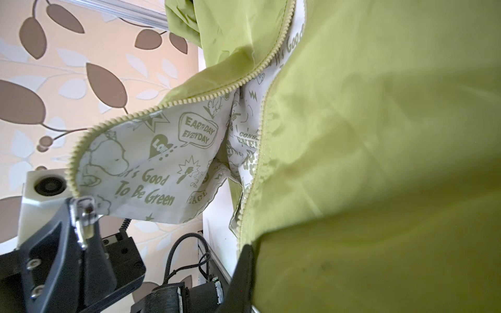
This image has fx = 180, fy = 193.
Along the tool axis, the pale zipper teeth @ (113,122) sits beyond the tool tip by 7.3 cm.
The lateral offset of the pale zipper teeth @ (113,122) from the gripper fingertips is 11.1 cm to the left.
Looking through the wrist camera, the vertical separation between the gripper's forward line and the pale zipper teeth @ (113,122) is 4.6 cm up.
